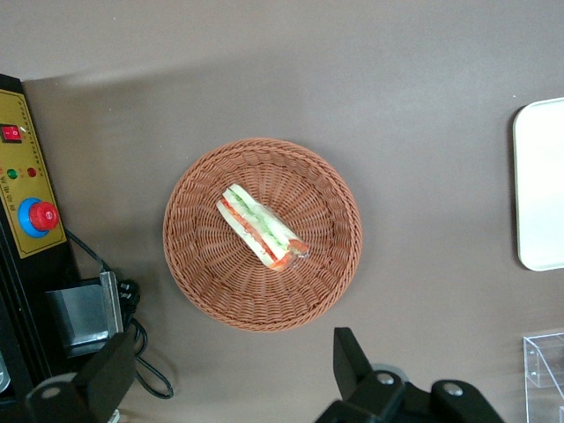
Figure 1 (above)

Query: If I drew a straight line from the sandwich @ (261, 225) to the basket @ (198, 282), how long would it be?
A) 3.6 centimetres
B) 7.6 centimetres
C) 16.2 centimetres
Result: C) 16.2 centimetres
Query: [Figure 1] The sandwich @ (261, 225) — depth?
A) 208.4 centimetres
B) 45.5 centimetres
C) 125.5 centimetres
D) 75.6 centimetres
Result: B) 45.5 centimetres
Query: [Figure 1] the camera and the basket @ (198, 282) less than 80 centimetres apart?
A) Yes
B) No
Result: A) Yes
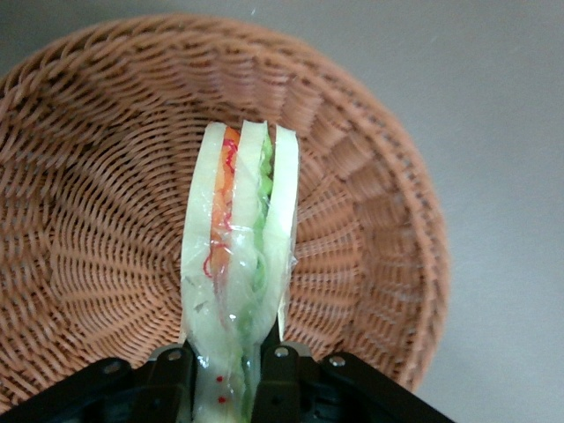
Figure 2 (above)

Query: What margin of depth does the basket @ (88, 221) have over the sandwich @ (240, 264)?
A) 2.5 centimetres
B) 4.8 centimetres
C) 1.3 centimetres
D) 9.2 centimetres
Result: D) 9.2 centimetres
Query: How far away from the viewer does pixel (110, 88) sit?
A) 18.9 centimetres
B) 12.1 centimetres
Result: A) 18.9 centimetres
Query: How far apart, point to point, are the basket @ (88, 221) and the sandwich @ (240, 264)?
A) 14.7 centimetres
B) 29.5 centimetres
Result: A) 14.7 centimetres
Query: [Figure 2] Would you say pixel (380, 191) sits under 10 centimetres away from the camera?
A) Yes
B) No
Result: B) No
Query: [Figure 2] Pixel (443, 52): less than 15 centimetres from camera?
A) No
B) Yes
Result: A) No
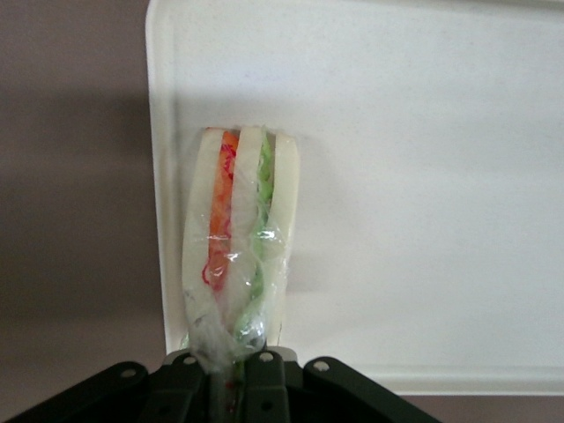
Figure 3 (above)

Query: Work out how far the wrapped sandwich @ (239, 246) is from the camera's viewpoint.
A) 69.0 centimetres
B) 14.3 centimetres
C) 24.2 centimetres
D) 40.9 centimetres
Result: B) 14.3 centimetres
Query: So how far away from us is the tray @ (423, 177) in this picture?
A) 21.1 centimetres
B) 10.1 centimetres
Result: A) 21.1 centimetres
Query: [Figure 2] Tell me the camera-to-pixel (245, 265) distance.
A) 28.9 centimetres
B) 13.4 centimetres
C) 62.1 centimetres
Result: B) 13.4 centimetres
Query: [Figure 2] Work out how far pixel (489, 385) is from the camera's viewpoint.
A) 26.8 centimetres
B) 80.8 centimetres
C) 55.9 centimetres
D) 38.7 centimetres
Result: A) 26.8 centimetres
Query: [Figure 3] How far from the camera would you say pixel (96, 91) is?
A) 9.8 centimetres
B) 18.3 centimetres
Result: B) 18.3 centimetres
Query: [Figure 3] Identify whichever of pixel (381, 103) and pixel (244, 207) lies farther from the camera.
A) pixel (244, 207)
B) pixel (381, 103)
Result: B) pixel (381, 103)
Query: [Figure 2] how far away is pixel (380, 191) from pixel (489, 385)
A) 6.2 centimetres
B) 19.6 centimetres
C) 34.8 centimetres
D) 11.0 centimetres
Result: B) 19.6 centimetres
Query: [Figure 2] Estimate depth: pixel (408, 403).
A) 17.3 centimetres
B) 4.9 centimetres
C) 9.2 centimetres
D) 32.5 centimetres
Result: C) 9.2 centimetres
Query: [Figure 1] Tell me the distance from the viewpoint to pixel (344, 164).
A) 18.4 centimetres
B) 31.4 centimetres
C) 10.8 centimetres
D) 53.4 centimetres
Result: D) 53.4 centimetres
